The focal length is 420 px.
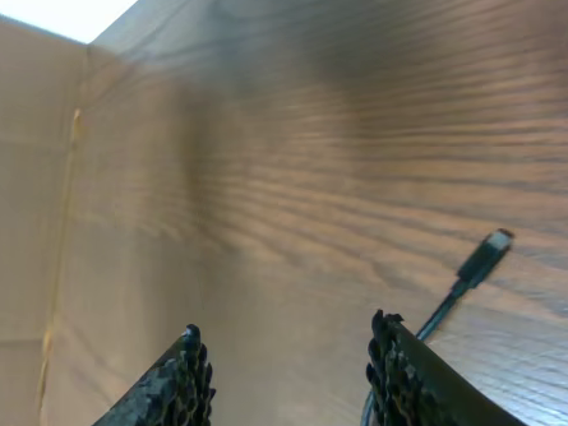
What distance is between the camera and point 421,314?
226 millimetres

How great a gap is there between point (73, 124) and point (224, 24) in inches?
21.33

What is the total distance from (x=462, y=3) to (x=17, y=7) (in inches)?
30.92

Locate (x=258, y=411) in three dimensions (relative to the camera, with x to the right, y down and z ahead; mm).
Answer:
(-20, 153, 318)

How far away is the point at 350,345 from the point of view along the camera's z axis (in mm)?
259

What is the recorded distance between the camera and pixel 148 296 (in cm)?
48.4

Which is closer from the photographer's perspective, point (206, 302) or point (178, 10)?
point (206, 302)

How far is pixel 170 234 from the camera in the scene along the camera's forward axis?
1.510 ft

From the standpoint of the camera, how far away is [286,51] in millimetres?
337

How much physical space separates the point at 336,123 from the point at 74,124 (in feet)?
2.343

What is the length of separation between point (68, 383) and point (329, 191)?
0.643 metres

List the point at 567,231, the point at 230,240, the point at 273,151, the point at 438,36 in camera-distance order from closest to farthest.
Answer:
the point at 567,231 < the point at 438,36 < the point at 273,151 < the point at 230,240

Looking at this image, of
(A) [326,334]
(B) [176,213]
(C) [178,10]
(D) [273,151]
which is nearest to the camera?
(A) [326,334]

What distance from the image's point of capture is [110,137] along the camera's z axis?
65.2 centimetres

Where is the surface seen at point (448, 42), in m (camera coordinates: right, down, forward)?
(0.091, -0.094, 0.230)

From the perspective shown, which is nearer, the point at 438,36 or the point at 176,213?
the point at 438,36

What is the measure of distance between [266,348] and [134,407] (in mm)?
265

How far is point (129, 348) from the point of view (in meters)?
0.513

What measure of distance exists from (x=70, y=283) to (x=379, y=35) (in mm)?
686

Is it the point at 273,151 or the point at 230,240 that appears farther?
the point at 230,240

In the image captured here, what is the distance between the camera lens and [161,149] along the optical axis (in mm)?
502

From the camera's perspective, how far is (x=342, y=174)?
10.94 inches

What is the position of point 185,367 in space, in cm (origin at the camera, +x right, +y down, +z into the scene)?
(-2.0, 3.2, 8.4)
